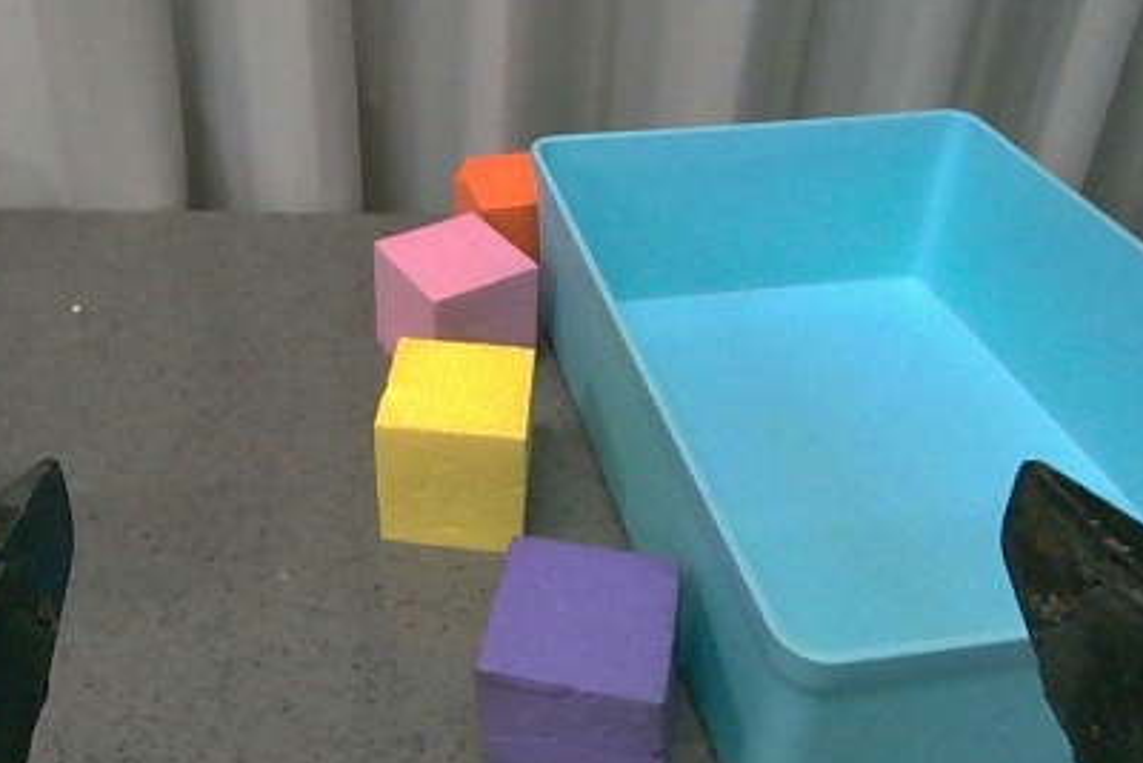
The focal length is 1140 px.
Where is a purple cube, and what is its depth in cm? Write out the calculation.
Pixel: (575, 664)
Endpoints: (477, 672), (668, 685)
Size in the image = sqrt((668 - 477)^2 + (685 - 672)^2) = 191 px
Real size ≈ 5.7 cm
Depth = focal length * real size / size in the image = 1140 * 5.7 / 191 = 34.0 cm
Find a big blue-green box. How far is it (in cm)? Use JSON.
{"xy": [824, 324], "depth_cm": 60.4}
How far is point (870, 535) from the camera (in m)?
0.470
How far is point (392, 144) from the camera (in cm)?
74.6
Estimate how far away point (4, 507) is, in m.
0.089
